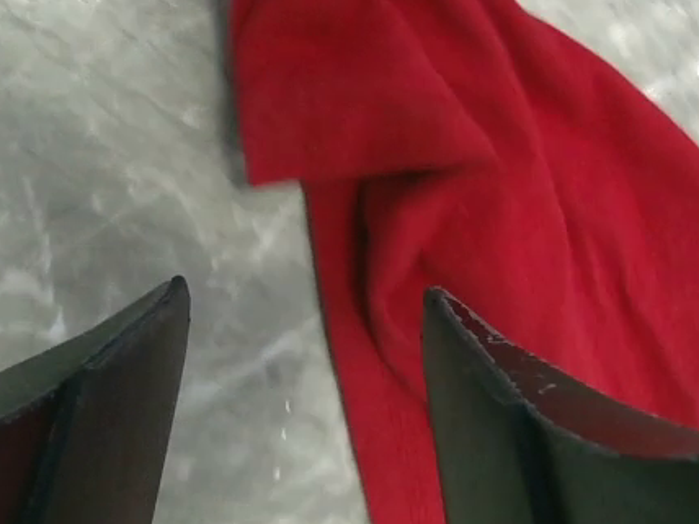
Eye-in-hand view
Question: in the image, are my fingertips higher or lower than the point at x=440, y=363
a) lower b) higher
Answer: b

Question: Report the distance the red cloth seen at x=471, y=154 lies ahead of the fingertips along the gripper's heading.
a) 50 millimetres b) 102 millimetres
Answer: a

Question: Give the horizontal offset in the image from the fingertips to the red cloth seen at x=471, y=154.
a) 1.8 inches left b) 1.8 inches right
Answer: b

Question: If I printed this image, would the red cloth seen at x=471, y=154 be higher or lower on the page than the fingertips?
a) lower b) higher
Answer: b

